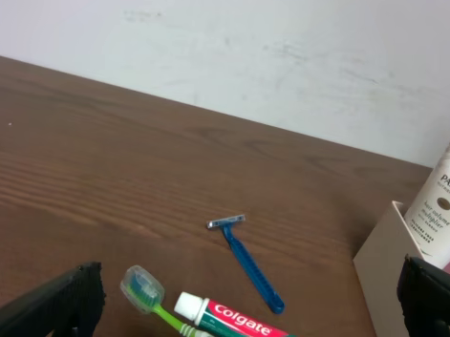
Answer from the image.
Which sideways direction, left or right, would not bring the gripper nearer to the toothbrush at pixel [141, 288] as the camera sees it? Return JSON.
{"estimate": "right"}
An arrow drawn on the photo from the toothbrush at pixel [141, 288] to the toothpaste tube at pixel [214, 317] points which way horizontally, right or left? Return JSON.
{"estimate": "right"}
